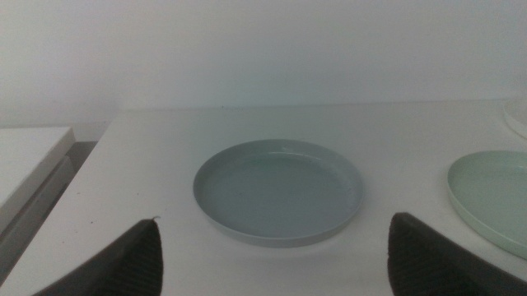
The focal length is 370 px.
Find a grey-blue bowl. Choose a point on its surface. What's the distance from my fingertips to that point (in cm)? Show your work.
Where the fingertips would meet: at (275, 245), depth ~ 11.9 cm
Grey-blue bowl: at (278, 191), depth ~ 41.8 cm
Forward = object depth - fingertip depth = 41.8 - 11.9 = 29.9 cm
Right of the fingertips ~ 1.3 cm
Down from the fingertips ~ 1.8 cm
Straight-line distance = sqrt(forward**2 + right**2 + down**2) = sqrt(29.9**2 + 1.3**2 + 1.8**2) = 30.0 cm
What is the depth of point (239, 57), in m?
0.586
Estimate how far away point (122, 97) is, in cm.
61.0
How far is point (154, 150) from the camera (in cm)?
50.8
